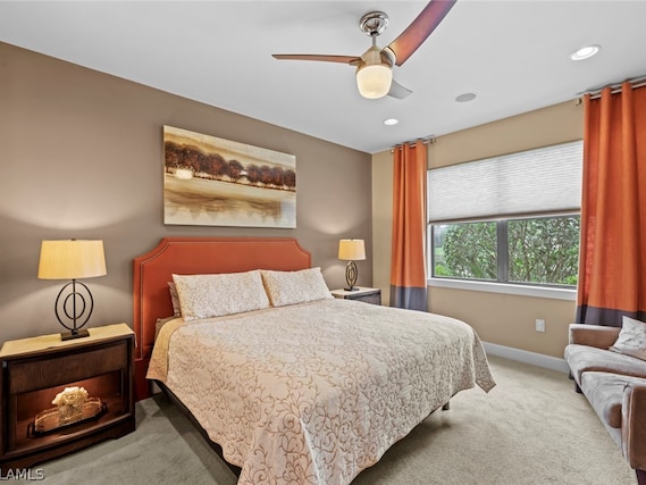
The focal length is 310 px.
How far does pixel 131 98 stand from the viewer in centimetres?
275

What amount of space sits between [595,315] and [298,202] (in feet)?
10.9

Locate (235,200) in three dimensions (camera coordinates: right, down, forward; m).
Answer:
(-0.94, -0.45, 3.35)

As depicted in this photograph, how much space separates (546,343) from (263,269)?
3194 mm

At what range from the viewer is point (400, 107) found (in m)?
3.30

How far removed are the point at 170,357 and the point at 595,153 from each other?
13.7ft

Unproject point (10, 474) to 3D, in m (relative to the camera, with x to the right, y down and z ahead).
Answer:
(-1.82, 1.35, 1.82)

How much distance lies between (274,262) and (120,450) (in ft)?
6.88

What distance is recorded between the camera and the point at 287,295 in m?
3.14

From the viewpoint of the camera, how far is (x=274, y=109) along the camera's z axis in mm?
3357

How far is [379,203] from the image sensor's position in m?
4.92

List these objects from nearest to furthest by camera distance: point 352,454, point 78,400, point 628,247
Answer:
point 352,454
point 78,400
point 628,247

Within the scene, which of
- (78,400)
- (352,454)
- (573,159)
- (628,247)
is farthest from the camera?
(573,159)

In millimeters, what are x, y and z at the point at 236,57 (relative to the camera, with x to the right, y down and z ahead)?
(-668, -1437, 2405)

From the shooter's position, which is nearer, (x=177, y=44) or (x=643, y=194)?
(x=177, y=44)

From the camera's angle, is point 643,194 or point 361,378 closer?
point 361,378

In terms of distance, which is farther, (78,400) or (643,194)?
(643,194)

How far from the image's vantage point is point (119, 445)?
2093 mm

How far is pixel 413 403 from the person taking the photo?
1.84m

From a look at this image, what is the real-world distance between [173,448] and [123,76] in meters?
2.96

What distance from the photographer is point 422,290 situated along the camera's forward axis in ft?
14.0

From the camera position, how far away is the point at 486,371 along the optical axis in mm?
2422

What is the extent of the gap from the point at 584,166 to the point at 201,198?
378 centimetres
